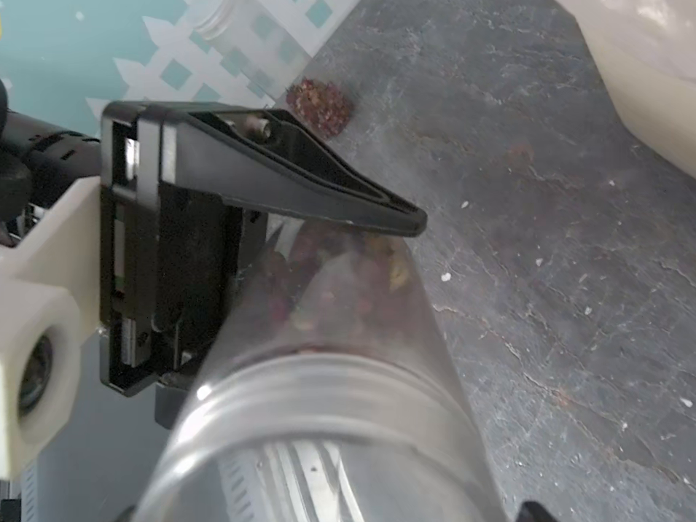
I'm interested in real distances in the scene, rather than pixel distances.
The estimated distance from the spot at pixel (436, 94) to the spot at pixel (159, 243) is 0.367 m.
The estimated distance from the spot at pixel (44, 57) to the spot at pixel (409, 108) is 0.424 m.
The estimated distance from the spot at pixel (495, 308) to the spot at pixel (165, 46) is 0.497 m.
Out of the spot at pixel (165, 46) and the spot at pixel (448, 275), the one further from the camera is the spot at pixel (165, 46).
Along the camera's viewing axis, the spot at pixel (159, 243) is 0.158 m out.
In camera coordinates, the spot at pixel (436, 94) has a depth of 0.464 m.
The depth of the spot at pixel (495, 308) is 0.363 m.
